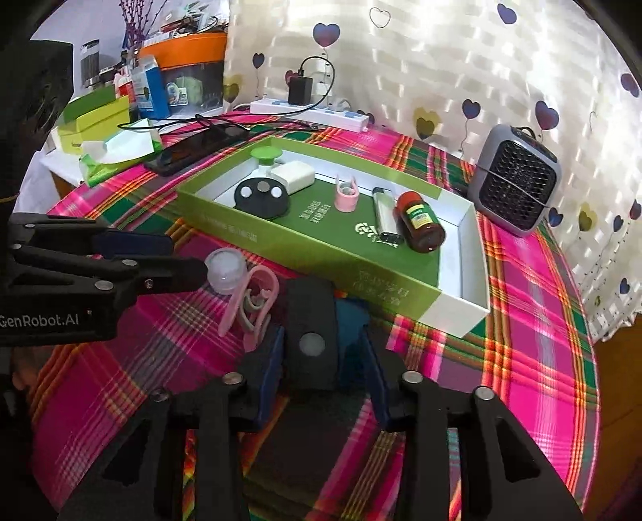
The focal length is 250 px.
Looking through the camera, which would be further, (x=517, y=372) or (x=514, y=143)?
(x=514, y=143)

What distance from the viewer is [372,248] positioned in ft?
0.64

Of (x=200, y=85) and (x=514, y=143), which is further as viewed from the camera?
(x=200, y=85)

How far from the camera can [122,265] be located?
77 millimetres

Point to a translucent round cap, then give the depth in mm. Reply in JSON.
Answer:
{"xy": [225, 270], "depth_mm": 144}

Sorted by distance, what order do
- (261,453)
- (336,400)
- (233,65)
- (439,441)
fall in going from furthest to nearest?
(233,65) > (336,400) > (261,453) > (439,441)

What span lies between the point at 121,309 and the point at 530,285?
1.071 ft

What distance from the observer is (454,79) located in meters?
0.33

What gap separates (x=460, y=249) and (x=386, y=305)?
117 mm

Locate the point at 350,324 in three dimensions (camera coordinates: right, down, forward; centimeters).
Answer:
(1.7, 3.0, 13.1)

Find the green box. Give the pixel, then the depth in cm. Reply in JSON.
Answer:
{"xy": [305, 257], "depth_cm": 15.5}

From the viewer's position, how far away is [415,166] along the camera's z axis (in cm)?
34.5

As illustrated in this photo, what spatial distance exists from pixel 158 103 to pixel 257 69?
0.26m

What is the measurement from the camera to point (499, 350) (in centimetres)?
14.3

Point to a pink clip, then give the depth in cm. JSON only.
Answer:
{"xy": [256, 301], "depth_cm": 14.0}

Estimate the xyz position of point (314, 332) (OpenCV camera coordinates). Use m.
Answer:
(-0.002, 0.031, 0.116)

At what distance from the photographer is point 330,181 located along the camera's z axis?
25.8 centimetres

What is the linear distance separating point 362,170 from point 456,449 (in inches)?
10.16

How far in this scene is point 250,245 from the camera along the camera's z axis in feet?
0.56

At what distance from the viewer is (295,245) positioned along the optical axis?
0.494 ft
